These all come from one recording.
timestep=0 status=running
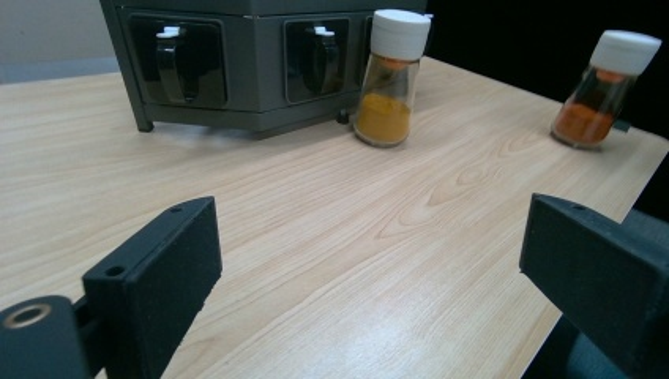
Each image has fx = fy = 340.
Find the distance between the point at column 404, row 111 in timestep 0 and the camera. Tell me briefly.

Looks like 396 mm.

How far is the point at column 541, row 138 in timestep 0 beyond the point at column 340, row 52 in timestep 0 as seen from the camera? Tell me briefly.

About 104 mm.

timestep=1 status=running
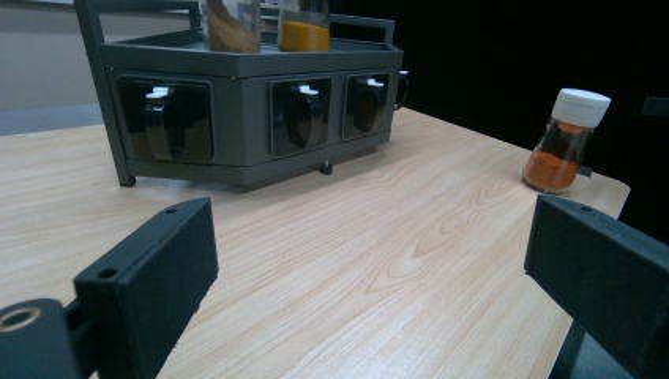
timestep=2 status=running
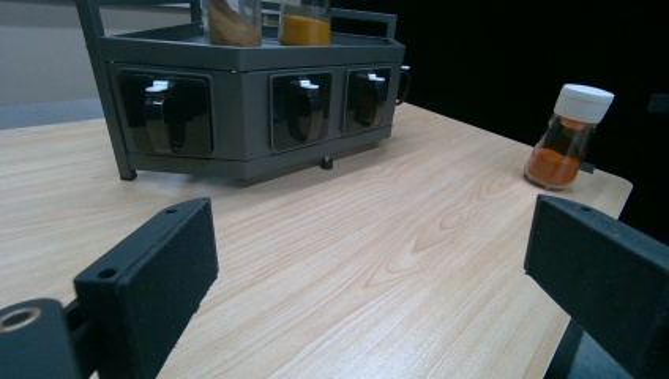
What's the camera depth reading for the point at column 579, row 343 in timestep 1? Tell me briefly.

I'd say 257 mm.

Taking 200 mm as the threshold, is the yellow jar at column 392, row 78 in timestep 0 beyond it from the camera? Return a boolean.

True

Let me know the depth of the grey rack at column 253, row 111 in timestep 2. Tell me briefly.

Maybe 355 mm.

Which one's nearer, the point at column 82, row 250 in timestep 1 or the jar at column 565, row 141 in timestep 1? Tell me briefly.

That's the point at column 82, row 250 in timestep 1.

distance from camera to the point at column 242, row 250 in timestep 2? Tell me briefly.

The point at column 242, row 250 in timestep 2 sits about 307 mm away.

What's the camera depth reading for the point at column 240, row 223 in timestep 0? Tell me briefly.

I'd estimate 285 mm.

